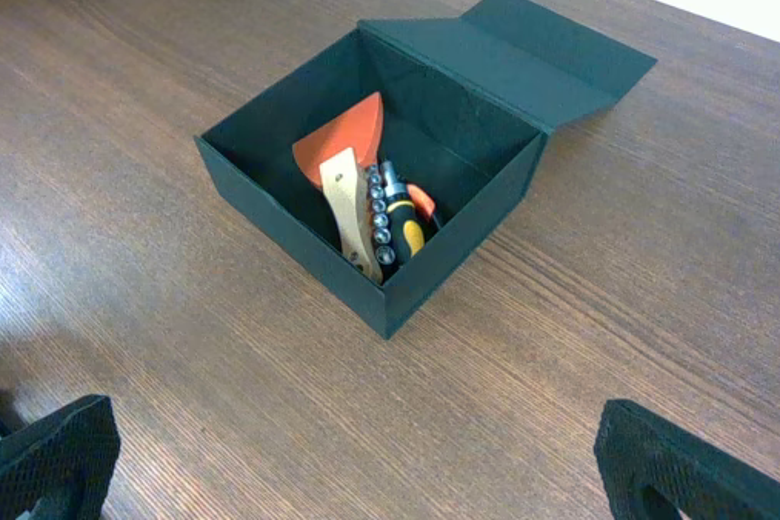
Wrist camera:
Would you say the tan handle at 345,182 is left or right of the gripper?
Left
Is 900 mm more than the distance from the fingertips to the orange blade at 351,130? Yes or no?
Yes
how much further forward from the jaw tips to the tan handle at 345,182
318 mm
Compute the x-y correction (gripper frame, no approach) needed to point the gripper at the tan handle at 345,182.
Left 11 mm, then down 54 mm
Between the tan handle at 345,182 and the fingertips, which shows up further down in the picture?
The fingertips
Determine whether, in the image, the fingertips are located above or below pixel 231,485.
Above
